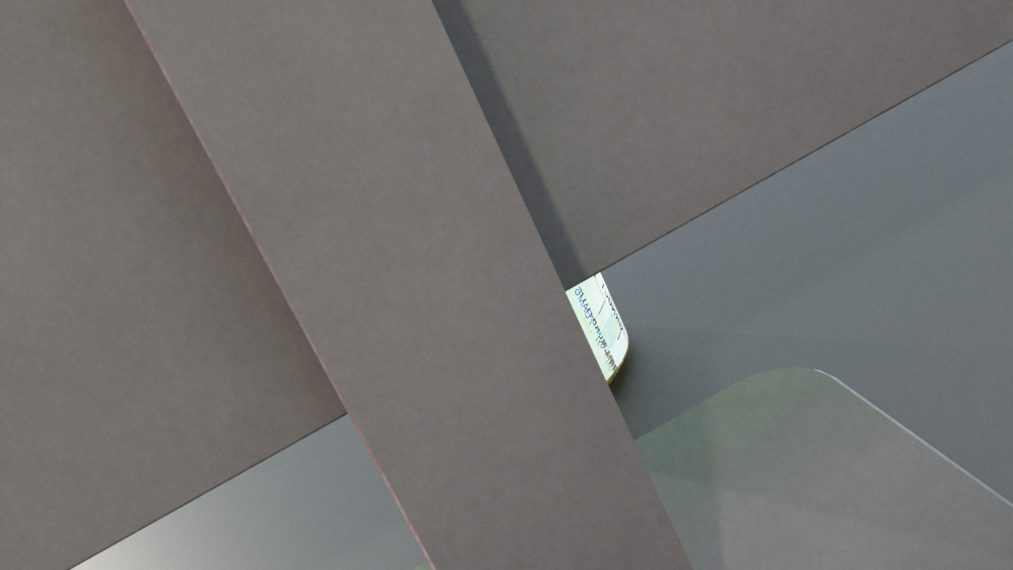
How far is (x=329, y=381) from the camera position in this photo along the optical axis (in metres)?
0.401

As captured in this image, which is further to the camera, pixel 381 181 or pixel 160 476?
pixel 160 476

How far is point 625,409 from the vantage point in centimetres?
57.3

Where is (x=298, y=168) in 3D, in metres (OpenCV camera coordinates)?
(-0.043, -0.024, 0.355)

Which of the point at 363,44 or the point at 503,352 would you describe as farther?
the point at 503,352

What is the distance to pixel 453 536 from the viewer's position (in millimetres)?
394

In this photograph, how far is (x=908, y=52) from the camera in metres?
0.424

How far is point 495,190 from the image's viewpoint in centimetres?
37.1

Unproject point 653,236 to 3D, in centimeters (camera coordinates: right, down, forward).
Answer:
(3.6, -1.2, 41.7)

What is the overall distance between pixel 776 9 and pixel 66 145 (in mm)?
169

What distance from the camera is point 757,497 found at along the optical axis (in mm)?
483

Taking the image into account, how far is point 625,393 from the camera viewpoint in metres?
0.582

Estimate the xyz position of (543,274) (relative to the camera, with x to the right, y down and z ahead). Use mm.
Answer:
(8, -2, 381)

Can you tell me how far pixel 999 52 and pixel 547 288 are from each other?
14.88 inches

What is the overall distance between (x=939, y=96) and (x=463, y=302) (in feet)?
1.195

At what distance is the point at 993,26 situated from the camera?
16.89 inches

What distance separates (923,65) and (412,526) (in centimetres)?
17.1

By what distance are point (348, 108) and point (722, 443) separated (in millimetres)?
204

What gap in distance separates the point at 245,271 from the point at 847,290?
0.262 m

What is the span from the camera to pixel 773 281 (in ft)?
1.992
